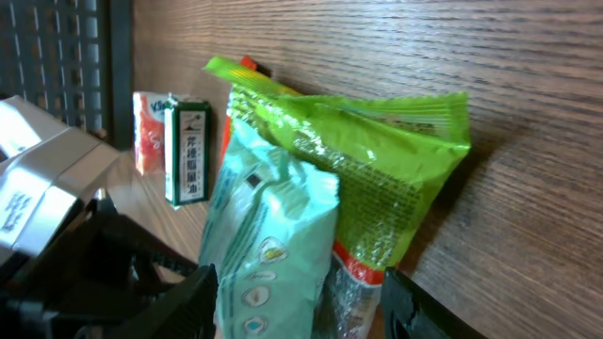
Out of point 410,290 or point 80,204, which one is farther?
point 80,204

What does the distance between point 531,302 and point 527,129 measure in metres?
0.056

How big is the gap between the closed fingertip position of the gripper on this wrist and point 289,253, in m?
0.019

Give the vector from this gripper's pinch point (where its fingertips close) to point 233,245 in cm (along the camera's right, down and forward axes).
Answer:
(-2.6, -0.4, 2.6)

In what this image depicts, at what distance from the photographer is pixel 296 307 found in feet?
0.457

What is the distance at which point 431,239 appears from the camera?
123mm

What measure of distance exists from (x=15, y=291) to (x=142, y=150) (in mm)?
164

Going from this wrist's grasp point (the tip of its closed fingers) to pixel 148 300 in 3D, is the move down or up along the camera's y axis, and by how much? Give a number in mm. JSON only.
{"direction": "down", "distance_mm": 33}

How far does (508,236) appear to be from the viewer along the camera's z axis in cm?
10.2

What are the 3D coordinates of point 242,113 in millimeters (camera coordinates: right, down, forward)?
(-31, -30, 167)

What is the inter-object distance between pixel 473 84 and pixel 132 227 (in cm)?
19.3

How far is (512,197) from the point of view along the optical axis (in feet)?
0.328

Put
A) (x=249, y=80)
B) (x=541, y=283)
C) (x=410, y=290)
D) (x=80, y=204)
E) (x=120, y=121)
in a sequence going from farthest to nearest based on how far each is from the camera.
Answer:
(x=120, y=121)
(x=249, y=80)
(x=80, y=204)
(x=541, y=283)
(x=410, y=290)

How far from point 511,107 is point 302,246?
0.275ft

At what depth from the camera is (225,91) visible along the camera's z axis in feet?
0.813

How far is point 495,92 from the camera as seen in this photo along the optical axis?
101 mm

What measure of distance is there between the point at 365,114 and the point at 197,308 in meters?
0.087

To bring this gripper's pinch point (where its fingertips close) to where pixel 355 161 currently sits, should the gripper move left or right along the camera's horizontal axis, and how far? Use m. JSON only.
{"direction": "right", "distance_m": 0.023}

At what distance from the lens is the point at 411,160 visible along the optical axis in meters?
0.110

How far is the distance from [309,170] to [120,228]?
132 millimetres

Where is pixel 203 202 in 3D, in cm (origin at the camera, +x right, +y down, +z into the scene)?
(-9.5, 3.4, 30.7)

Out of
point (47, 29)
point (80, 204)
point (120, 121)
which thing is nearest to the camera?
point (80, 204)

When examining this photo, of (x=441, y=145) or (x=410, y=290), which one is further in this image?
(x=441, y=145)

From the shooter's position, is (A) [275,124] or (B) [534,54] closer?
(B) [534,54]

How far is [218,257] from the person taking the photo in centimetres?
12.8

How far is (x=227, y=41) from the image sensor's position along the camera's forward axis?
23.9 cm

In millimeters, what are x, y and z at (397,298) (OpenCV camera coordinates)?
(26, 34, 79)
